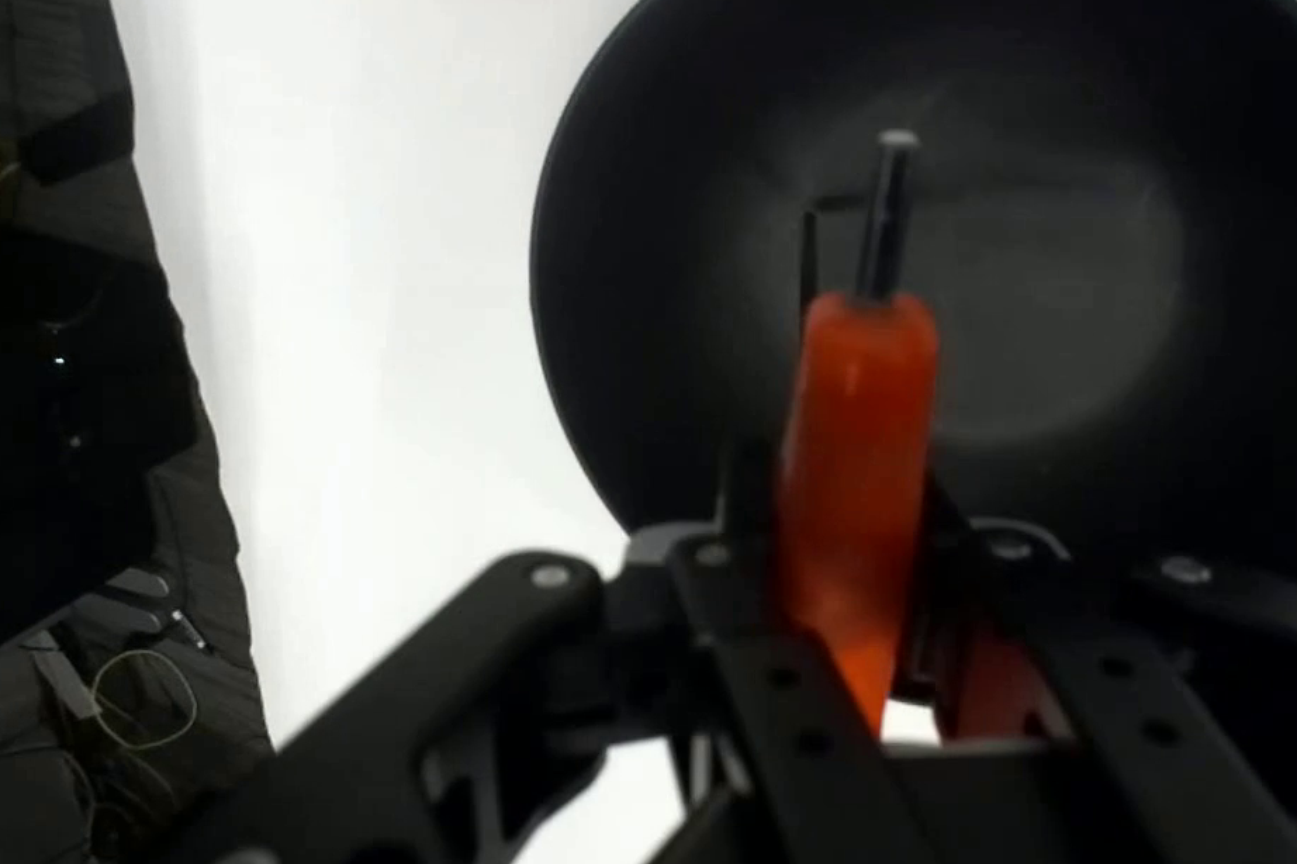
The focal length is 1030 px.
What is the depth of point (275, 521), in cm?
42.9
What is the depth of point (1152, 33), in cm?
20.4
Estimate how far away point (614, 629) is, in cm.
12.1
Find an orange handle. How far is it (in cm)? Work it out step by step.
Location: (863, 408)
Endpoints: (777, 501), (920, 516)
Size in the image = √((920 - 777)² + (516 - 501)²) = 144 px
Real size ≈ 1.9 cm
Depth = focal length · real size / size in the image = 1030 · 1.9 / 144 = 13.6 cm
